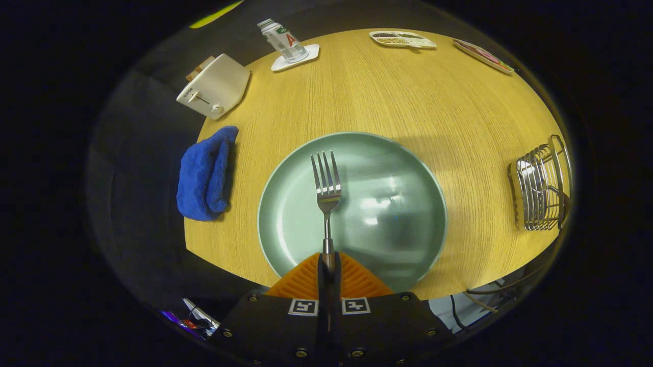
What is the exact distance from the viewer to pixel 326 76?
257mm

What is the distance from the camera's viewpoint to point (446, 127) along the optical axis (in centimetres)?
16.0

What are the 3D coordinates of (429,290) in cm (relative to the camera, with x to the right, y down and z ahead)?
(10.6, 12.9, 11.4)

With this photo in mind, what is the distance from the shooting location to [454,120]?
0.157 meters

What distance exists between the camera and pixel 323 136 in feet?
0.571

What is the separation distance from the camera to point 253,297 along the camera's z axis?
0.193 feet

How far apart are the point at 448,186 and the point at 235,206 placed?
0.304 m

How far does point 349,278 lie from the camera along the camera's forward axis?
9.5 cm

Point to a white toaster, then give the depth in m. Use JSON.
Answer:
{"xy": [214, 85], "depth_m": 0.211}

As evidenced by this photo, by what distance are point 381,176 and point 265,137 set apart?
0.208m

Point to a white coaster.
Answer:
[306, 55]

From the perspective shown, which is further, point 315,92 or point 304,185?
point 315,92

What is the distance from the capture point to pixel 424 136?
16.9cm

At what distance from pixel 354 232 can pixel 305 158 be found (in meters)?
0.112

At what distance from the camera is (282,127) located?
249mm

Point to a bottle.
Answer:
[281,40]

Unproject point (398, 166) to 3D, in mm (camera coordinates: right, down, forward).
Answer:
(68, -23, 157)

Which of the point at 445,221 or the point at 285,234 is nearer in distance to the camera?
the point at 445,221

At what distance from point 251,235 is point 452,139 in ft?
1.036

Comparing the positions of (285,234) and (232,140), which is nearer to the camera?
(285,234)
